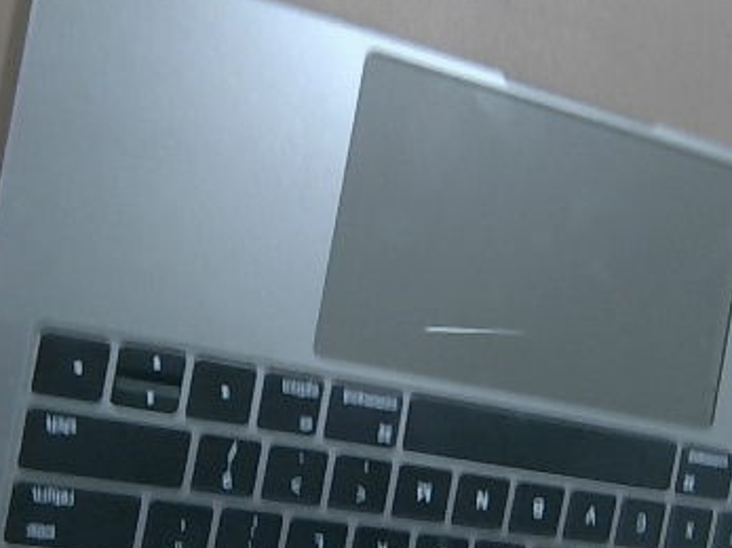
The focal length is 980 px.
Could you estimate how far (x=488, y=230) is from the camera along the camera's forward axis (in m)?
0.289

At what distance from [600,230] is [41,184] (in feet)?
0.532

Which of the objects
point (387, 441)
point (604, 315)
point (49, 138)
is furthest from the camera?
point (604, 315)

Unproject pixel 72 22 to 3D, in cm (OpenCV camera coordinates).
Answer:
(-7.3, -6.2, 25.1)

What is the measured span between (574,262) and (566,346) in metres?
0.026

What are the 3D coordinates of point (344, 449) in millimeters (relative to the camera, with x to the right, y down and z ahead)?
(-6, 49, 271)

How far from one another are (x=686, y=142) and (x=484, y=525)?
0.138 meters

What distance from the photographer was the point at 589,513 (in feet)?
0.976

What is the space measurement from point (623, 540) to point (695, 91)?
0.146 metres

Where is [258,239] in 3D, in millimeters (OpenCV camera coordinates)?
(-29, -9, 265)

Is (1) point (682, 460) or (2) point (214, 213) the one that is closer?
(2) point (214, 213)

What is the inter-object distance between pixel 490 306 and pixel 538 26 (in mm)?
86

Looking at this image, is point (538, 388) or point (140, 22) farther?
point (538, 388)

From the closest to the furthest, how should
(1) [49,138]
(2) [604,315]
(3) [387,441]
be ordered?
1. (1) [49,138]
2. (3) [387,441]
3. (2) [604,315]

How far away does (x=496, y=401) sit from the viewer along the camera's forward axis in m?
0.288

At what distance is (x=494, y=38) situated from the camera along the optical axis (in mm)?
297

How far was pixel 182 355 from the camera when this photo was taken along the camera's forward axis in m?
0.257

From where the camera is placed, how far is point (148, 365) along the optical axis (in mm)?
253

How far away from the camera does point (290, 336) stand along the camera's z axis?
26.7 centimetres

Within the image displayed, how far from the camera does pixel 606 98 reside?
1.016 feet

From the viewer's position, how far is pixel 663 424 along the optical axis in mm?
308

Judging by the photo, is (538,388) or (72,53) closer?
(72,53)
